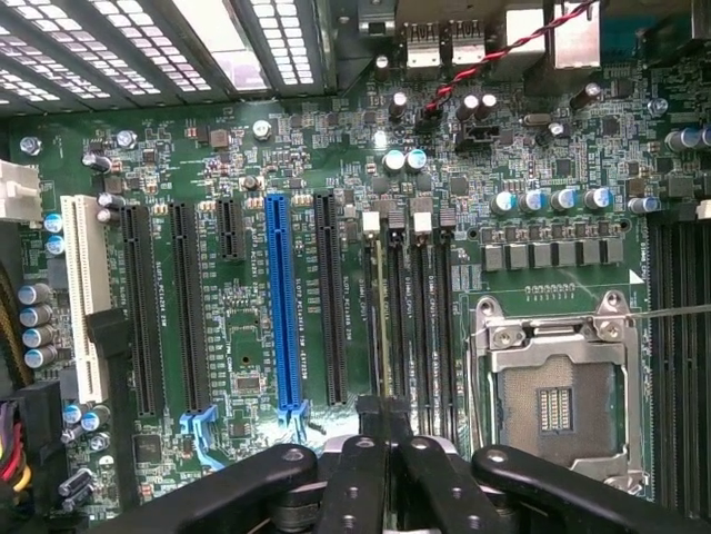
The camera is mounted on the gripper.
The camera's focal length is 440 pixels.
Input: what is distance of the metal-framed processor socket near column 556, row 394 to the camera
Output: 19.4 centimetres
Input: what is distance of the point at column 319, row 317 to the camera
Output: 19.4 centimetres
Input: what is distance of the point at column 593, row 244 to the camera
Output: 18.7 centimetres
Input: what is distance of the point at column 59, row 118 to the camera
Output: 18.9 centimetres
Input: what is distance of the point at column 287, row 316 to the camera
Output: 18.6 centimetres
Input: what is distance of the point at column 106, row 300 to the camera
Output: 18.8 centimetres
